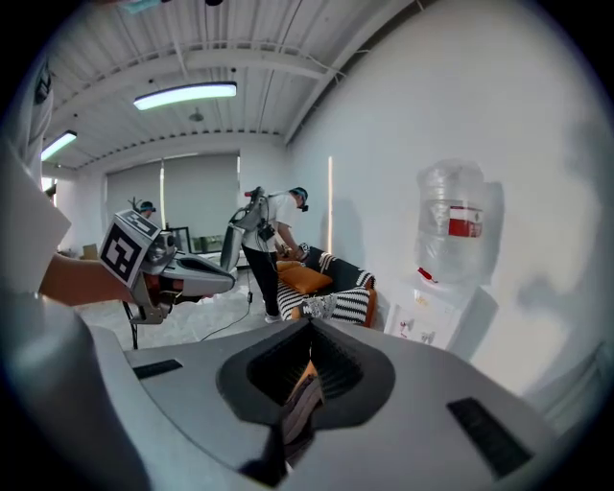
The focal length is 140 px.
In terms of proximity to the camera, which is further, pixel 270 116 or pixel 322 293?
pixel 270 116

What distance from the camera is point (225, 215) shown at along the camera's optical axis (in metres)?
2.61

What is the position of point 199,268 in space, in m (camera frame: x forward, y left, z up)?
(0.204, 0.187, -0.037)

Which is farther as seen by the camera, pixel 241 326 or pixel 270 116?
pixel 270 116

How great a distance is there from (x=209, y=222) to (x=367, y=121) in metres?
3.00

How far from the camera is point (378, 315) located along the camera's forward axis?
1.02 meters

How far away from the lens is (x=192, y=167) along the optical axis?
2.16 metres

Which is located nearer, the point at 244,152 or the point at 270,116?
the point at 270,116

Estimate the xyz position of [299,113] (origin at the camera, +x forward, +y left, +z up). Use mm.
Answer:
(1661, 166, 1942)

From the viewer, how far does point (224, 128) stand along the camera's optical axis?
2.00 meters

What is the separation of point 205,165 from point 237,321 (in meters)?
2.89

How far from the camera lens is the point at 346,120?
1.09m

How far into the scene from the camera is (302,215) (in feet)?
7.50

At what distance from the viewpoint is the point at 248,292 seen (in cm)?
183.8

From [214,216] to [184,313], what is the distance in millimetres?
1886

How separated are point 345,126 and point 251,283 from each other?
2.50 metres

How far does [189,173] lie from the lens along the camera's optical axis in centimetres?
215.8

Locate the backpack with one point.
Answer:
(302, 403)
